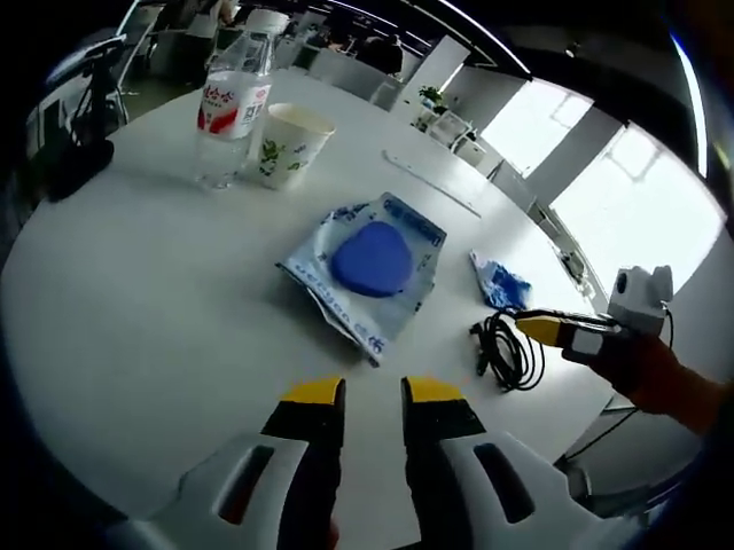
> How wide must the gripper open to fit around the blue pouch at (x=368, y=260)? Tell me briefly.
2.8 in or so.
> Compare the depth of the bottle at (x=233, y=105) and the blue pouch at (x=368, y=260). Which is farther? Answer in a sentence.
The blue pouch is further away.
